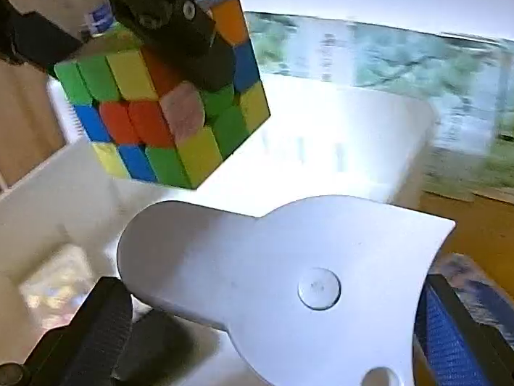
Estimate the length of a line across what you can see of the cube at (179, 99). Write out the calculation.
Physical span ~ 7.2 cm
Endpoints: (82, 126), (259, 78)
Span in pixels = sqrt((259 - 82)**2 + (126 - 78)**2) = 183 px
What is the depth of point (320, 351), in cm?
9.6
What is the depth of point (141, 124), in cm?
14.7
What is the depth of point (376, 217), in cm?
11.2
